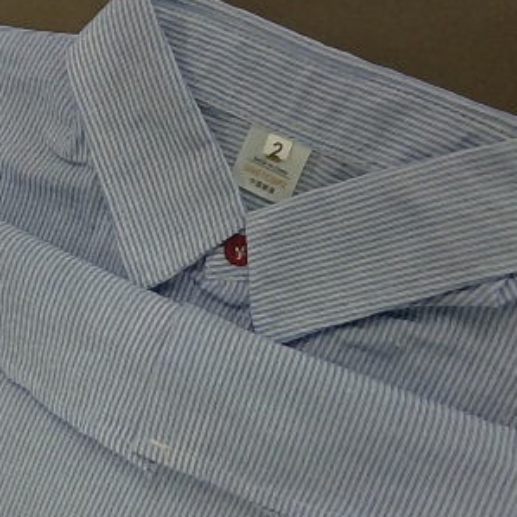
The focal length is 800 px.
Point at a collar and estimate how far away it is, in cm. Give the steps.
Position in the image: (429, 211)
Edge pixels: (76, 101), (508, 272)
Size in the image = sqrt((508 - 76)^2 + (272 - 101)^2) = 465 px
Real size: about 17.3 cm
Distance from the camera = focal length * real size / size in the image = 800 * 17.3 / 465 = 29.8 cm
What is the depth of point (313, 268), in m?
0.296
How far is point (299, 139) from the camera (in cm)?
30.1
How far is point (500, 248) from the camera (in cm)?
26.7
